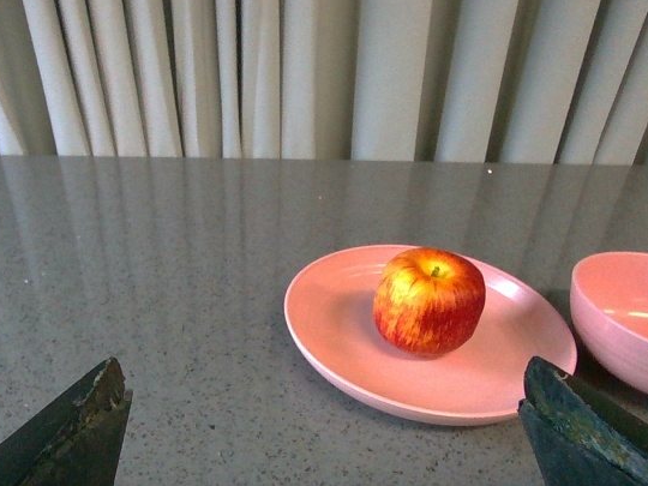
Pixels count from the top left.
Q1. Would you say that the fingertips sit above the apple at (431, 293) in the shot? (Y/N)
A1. N.

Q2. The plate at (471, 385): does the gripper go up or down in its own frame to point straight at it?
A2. down

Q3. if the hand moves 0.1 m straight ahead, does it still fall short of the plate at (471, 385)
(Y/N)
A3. Y.

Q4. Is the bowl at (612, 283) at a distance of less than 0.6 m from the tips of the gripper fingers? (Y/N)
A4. Y.

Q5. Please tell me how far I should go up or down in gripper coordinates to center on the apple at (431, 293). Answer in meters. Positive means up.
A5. -0.093

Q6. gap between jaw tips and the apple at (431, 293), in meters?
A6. 0.211

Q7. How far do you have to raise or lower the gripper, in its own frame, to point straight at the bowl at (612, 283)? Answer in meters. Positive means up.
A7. -0.123

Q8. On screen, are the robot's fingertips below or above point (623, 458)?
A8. Above.

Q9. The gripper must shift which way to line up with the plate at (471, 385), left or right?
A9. right

